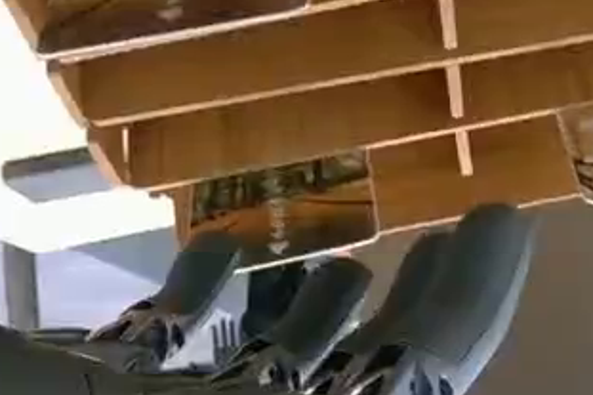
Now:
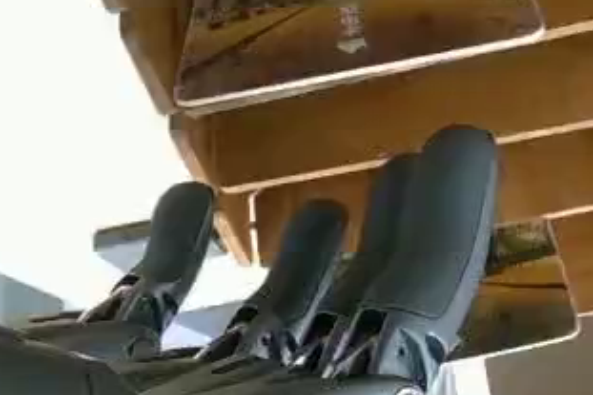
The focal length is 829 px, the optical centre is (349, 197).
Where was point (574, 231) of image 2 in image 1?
[386, 159]
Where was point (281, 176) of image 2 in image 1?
[142, 112]
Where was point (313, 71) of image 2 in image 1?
[141, 33]
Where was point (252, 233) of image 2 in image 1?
[124, 160]
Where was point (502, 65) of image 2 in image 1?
[322, 24]
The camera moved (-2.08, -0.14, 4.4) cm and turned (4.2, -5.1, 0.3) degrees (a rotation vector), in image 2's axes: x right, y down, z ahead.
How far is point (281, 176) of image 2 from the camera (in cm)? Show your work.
In image 1: (142, 112)
Lens distortion: small
Corrected for the turn = (142, 112) rotated by (-4.2, 5.1, -0.3) degrees = (219, 175)
Shift in x = 219 - 281 = -62 px
Pixels from centre = 219 - 349 = -130 px
Depth = (focal length * move right - pixels from centre * move ahead) / shift = (829 * (-2.08) - (-130) * 4.4) / (-62) = (-1724.32 - (-572)) / (-62) = -1152.32 / (-62) = 18.6 cm
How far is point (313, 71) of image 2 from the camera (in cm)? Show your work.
In image 1: (141, 33)
Lens distortion: small
Corrected for the turn = (141, 33) rotated by (-4.2, 5.1, -0.3) degrees = (219, 99)
Shift in x = 219 - 313 = -94 px
Pixels from centre = 219 - 349 = -130 px
Depth = (focal length * move right - pixels from centre * move ahead) / shift = (829 * (-2.08) - (-130) * 4.4) / (-94) = (-1724.32 - (-572)) / (-94) = -1152.32 / (-94) = 12.3 cm
